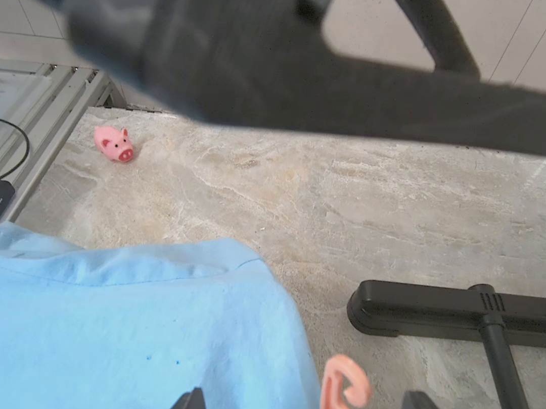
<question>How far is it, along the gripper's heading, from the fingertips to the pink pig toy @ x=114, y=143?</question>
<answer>33.2 cm more.</answer>
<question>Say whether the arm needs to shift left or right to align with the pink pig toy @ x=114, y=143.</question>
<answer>Left for the pink pig toy @ x=114, y=143.</answer>
